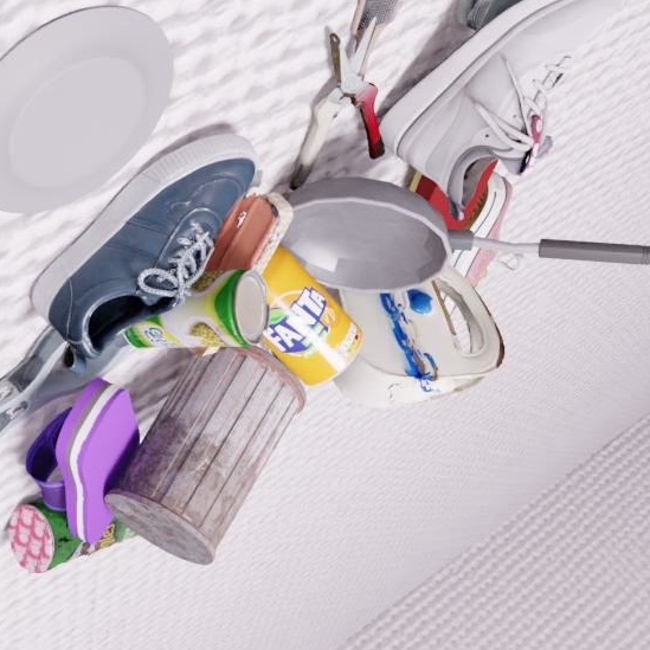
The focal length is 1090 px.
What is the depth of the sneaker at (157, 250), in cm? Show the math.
Edge pixels: (250, 144), (62, 338)
Actual span across the view ≈ 22.2 cm
Span in pixels = √((250 - 62)² + (338 - 144)²) = 270 px
Depth = focal length × actual span / span in pixels = 1090 × 22.2 / 270 = 89.6 cm
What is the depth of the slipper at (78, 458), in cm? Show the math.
Edge pixels: (125, 388), (75, 536)
Actual span across the view ≈ 15.1 cm
Span in pixels = √((125 - 75)² + (536 - 388)²) = 156 px
Depth = focal length × actual span / span in pixels = 1090 × 15.1 / 156 = 105.5 cm
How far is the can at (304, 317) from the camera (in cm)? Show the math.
Edge pixels: (261, 272), (349, 363)
Actual span across the view ≈ 12.4 cm
Span in pixels = √((349 - 261)² + (363 - 272)²) = 127 px
Depth = focal length × actual span / span in pixels = 1090 × 12.4 / 127 = 106.4 cm
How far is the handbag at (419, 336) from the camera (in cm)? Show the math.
Edge pixels: (350, 363), (501, 363)
Actual span across the view ≈ 16.2 cm
Span in pixels = 501 - 350 = 151 px
Depth = focal length × actual span / span in pixels = 1090 × 16.2 / 151 = 116.9 cm
